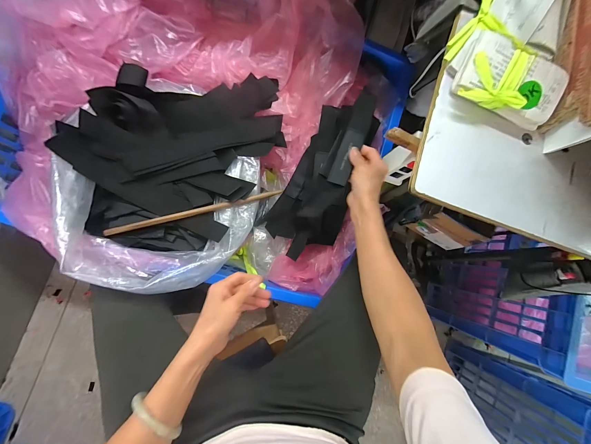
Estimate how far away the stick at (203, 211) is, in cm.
52.1
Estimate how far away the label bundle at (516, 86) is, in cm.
29.0
